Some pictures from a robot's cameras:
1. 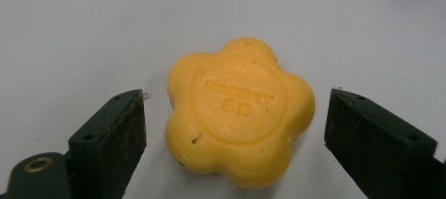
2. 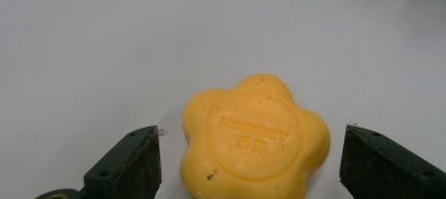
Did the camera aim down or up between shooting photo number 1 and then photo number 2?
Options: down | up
up
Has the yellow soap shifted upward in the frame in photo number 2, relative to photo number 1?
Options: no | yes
no
